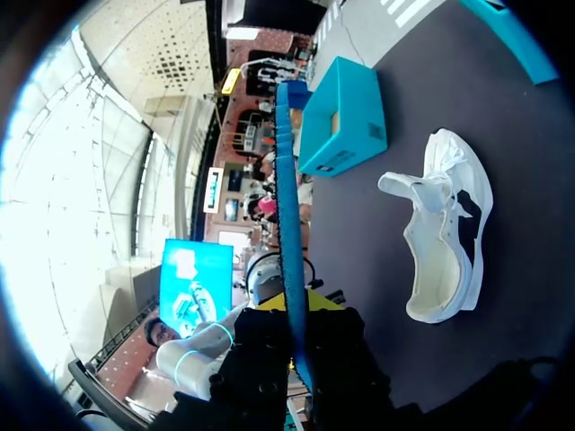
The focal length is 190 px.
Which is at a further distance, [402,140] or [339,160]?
[339,160]

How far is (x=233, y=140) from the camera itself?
6.045m

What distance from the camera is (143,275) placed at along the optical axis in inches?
147.35

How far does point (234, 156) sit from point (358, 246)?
662.9 centimetres

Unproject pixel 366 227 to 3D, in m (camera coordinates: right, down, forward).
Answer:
(0.182, 0.018, 0.500)

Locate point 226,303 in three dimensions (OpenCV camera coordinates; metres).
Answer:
(-0.587, 0.659, 1.337)

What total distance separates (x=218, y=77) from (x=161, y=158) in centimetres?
339.4

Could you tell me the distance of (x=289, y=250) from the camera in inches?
2.99

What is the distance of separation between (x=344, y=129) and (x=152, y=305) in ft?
20.704

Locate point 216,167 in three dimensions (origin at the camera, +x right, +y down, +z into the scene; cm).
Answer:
(-294.2, -189.4, 606.8)

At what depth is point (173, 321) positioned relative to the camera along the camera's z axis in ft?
3.713

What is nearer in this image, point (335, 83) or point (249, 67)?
point (335, 83)

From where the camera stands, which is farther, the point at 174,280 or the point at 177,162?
the point at 177,162

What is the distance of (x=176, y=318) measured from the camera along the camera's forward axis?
115.1 centimetres

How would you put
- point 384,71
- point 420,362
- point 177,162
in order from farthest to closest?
point 177,162
point 384,71
point 420,362

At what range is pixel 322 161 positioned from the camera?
0.568 meters

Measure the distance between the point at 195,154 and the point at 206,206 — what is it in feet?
6.317

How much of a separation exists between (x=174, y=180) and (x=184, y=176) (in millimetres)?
483

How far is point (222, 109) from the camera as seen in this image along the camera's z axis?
5.689 meters

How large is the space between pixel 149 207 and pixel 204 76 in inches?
182.07

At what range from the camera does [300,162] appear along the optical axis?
0.731m

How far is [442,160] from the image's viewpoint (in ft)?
0.630

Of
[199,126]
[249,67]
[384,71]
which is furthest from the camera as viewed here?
[199,126]
